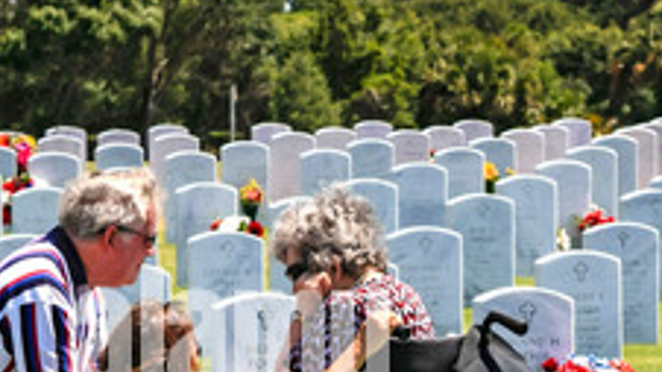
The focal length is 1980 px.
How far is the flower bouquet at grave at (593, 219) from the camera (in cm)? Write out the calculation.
Edges: (577, 230), (614, 216)
True size ≈ 36.1 cm
Apparent size = √((614 − 577)² + (230 − 216)²) = 40 px
Depth = focal length × true size / apparent size = 1980 × 36.1 / 40 = 1787.0 cm
